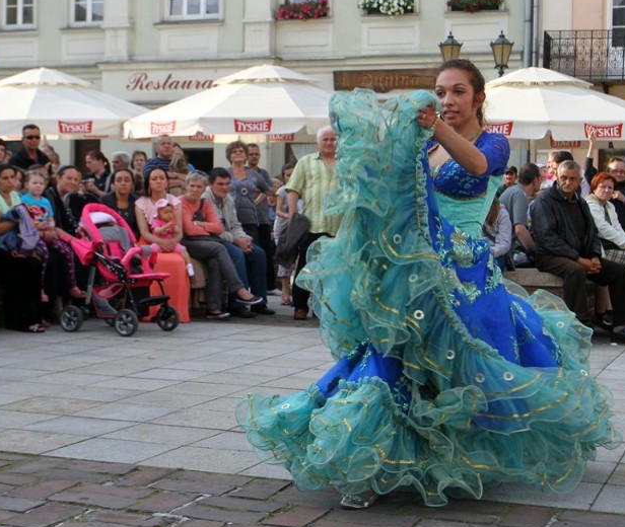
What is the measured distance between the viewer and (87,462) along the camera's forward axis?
5.66m

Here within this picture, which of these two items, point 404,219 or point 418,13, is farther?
point 418,13

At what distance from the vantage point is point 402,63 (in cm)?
2544

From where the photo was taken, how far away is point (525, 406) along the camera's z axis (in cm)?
483

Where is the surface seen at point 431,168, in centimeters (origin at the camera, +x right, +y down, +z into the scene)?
(54, -43, 522)

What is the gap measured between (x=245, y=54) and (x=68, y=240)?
1541cm

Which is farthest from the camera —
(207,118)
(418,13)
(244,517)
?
(418,13)

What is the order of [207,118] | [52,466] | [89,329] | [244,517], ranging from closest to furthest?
[244,517], [52,466], [89,329], [207,118]

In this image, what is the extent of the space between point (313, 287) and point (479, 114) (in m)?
1.15

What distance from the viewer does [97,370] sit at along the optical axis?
8.65 meters

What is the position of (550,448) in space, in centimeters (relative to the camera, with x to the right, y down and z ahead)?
(103, 80, 500)

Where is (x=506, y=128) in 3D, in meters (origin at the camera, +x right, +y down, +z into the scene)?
(2.40, -1.68, 14.30)

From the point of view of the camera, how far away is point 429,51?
25171 mm

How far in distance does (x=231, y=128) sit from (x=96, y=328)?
4.41 metres

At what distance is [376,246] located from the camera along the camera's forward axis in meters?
4.73

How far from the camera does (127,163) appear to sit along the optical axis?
15.1 meters

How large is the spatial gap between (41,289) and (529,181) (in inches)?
220

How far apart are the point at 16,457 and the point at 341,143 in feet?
7.97

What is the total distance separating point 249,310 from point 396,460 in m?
8.12

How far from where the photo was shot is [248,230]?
14164 mm

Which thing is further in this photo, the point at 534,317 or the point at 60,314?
the point at 60,314

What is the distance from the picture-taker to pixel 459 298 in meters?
4.89

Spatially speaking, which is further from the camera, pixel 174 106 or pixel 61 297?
pixel 174 106
